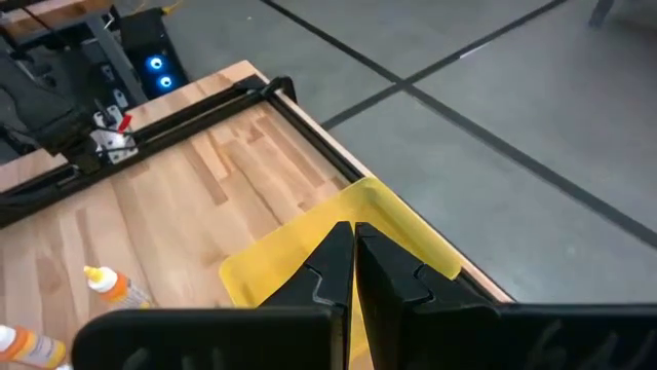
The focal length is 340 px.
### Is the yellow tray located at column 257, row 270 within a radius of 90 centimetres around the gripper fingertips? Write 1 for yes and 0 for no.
1

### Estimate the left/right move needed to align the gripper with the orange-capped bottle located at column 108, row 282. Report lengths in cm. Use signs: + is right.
-27.4

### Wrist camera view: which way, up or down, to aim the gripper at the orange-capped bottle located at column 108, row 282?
down

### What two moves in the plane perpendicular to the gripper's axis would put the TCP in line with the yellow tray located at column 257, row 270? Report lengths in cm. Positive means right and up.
(-10.9, -22.9)

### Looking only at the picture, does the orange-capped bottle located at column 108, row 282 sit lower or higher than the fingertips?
lower

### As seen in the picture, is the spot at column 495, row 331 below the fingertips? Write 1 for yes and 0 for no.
1

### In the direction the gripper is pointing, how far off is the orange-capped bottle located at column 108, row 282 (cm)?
23.6

